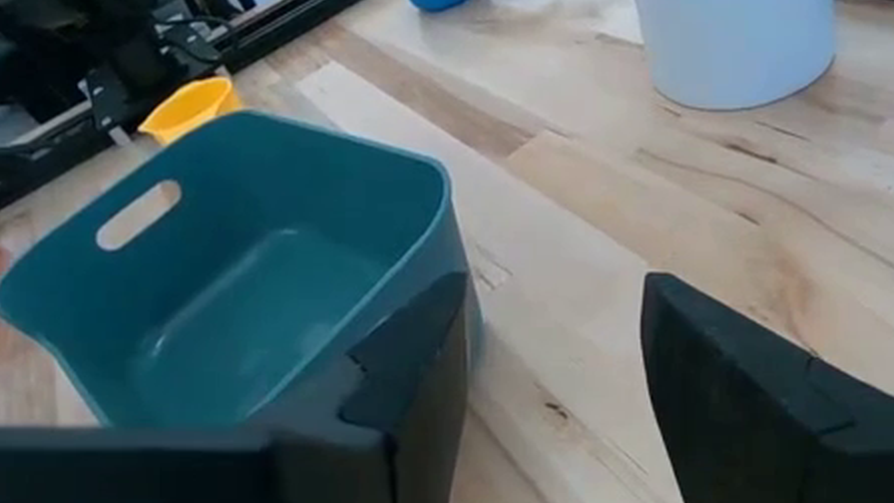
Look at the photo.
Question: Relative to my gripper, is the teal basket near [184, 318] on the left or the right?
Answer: For alignment with the teal basket near [184, 318], the direction of travel is left.

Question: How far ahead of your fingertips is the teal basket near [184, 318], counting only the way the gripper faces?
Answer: Moving straight along its axis, the tool tip reaches the level of the teal basket near [184, 318] after 209 mm.

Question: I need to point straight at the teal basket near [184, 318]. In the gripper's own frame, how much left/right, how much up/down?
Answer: In the gripper frame, pointing the fingers straight at the teal basket near [184, 318] calls for a shift of 182 mm to the left and 132 mm down.

